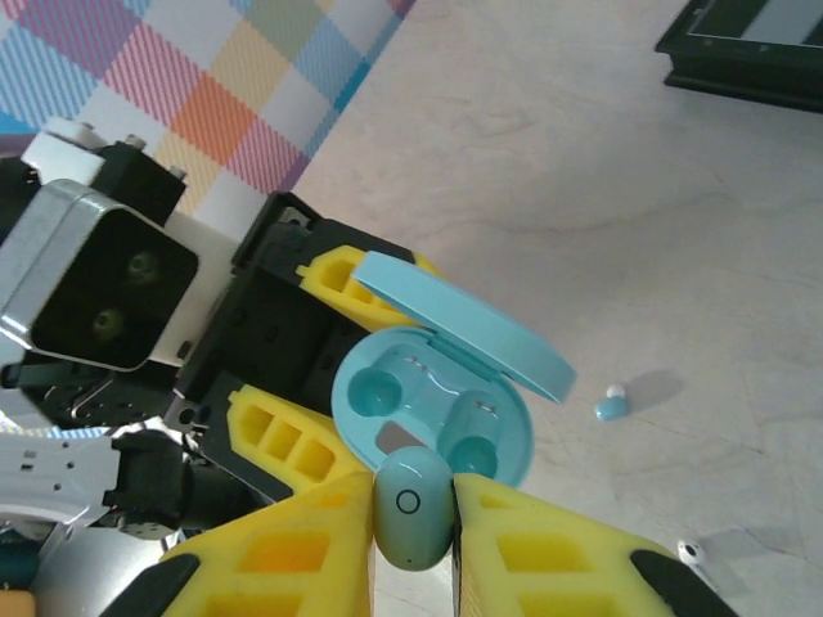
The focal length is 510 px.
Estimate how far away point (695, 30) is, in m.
0.39
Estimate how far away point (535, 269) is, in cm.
44.2
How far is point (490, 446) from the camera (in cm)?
12.7
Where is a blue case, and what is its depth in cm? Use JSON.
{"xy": [430, 386], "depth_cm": 13.6}
